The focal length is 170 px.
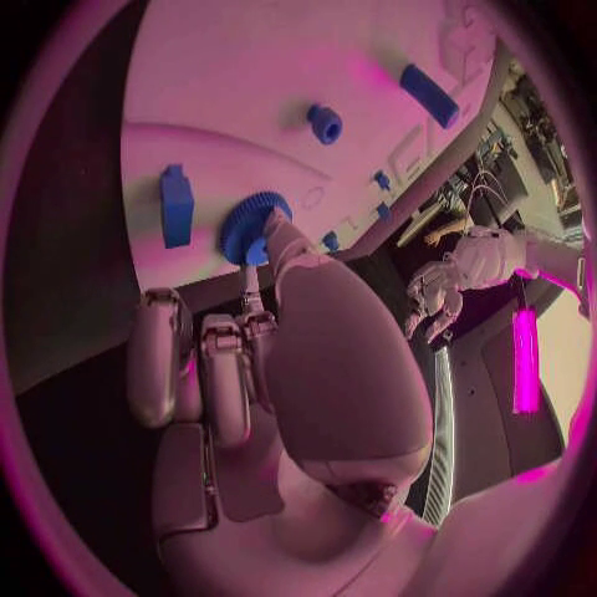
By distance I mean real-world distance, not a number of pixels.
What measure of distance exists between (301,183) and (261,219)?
41 mm

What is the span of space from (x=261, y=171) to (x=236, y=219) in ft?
0.097

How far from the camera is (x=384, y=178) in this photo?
16.6 cm

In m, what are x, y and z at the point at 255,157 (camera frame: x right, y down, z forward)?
(-0.021, -0.063, 0.079)

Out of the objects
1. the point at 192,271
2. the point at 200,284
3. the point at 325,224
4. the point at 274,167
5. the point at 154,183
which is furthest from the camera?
the point at 325,224

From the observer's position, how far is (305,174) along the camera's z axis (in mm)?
115

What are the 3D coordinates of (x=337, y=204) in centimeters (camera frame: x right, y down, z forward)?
(5.2, -9.0, 18.3)

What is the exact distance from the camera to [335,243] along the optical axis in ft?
0.783

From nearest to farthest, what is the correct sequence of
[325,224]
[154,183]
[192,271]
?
[154,183], [192,271], [325,224]

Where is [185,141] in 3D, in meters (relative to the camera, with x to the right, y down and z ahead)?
(-0.045, -0.053, 0.049)

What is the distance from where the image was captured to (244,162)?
7.8cm

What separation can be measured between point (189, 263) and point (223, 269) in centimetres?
4.2

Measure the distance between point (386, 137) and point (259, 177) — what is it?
12.5 centimetres

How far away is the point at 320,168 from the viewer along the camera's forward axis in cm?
11.1

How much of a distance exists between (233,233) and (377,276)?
5.944 feet

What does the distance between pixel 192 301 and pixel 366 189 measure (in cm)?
24.5

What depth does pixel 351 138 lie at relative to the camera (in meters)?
0.097

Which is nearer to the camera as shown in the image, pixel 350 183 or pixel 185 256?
pixel 185 256

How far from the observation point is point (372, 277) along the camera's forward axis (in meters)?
1.557

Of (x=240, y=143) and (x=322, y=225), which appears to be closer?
(x=240, y=143)

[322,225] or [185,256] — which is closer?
[185,256]

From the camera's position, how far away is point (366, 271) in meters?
1.521

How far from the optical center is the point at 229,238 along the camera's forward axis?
0.106 m
